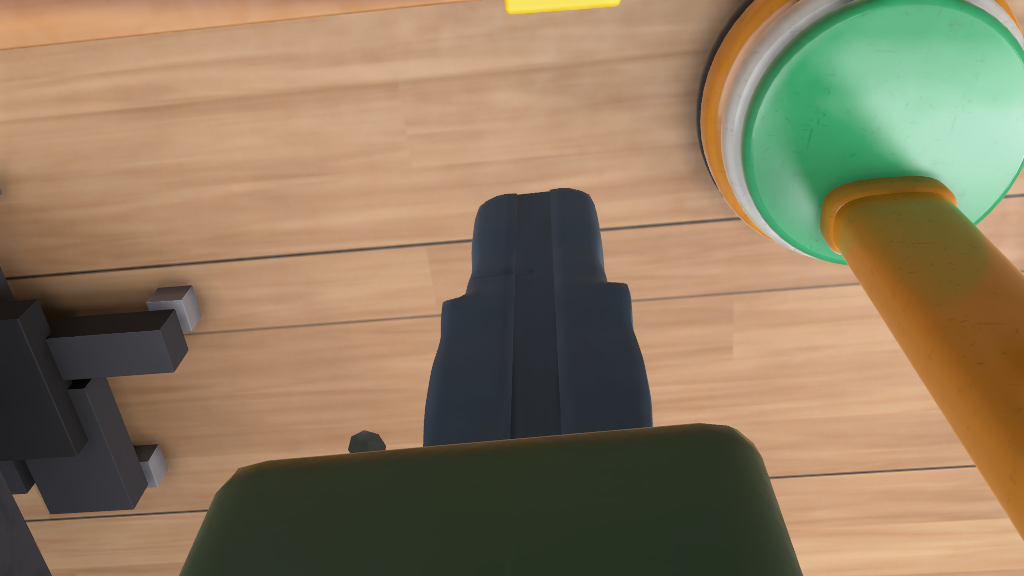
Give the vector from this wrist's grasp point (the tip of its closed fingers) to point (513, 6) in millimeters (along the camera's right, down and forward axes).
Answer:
(-4, -130, 278)

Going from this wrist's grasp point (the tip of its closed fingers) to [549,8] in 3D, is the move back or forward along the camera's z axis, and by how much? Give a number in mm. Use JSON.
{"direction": "forward", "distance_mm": 278}

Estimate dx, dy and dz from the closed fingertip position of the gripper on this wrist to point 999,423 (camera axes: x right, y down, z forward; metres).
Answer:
(0.387, 0.119, 0.550)

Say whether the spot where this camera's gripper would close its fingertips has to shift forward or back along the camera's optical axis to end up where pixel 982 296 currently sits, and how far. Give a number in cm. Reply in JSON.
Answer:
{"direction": "forward", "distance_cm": 69.9}

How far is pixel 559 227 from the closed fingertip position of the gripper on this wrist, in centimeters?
2.1

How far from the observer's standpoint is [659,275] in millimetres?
1424

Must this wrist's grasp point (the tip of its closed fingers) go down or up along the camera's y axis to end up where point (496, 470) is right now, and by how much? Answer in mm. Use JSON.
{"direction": "down", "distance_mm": 20}

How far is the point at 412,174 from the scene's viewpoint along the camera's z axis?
1.356m

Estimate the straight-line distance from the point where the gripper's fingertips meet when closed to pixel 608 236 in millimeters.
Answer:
1236

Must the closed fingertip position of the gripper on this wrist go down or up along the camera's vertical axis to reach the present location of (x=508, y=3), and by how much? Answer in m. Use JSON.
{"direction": "up", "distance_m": 0.131}

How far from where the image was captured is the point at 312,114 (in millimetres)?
1316

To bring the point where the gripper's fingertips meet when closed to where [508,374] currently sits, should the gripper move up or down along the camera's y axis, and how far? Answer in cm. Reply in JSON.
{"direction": "down", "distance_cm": 2.1}

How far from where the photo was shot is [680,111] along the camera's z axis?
1.293 m

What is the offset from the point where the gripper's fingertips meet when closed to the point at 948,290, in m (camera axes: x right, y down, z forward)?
(0.427, 0.013, 0.716)

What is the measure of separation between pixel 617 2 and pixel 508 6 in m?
0.054

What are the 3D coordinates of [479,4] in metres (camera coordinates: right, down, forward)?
(-0.045, -0.390, 1.231)

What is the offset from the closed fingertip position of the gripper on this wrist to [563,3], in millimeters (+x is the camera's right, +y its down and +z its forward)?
(21, -131, 277)

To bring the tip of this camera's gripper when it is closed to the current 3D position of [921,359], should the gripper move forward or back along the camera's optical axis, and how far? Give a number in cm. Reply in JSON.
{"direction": "forward", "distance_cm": 68.3}
